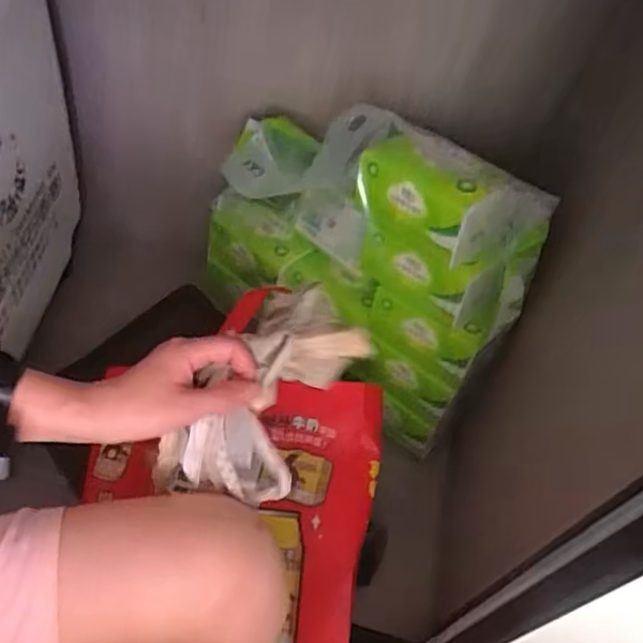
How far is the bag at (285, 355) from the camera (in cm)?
46.8
